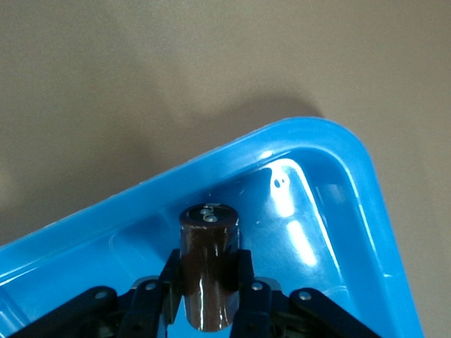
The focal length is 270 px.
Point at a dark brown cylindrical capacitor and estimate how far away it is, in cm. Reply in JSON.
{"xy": [208, 230], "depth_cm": 12.3}
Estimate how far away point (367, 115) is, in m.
0.15
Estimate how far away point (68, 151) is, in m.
0.14
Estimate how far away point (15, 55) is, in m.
0.13
